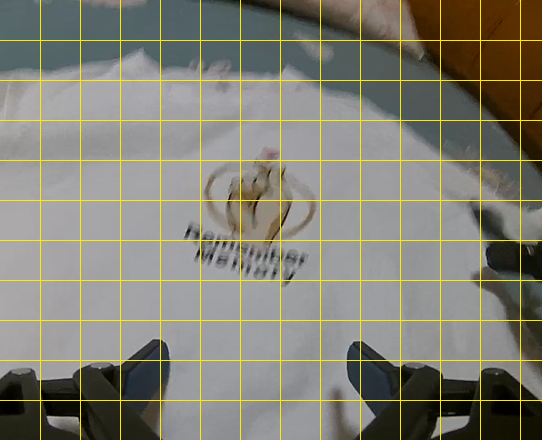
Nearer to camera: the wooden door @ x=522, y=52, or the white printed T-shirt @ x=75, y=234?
The white printed T-shirt.
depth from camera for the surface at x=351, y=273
9.2 inches.
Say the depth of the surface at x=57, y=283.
6.4 inches.
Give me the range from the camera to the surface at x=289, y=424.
6.0 inches.
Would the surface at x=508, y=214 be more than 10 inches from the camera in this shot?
Yes.
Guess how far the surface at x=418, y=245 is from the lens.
11.0 inches.
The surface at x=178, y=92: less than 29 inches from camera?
Yes.
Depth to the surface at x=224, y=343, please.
6.8 inches.
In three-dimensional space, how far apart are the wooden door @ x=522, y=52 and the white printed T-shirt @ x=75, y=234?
40.3 inches.
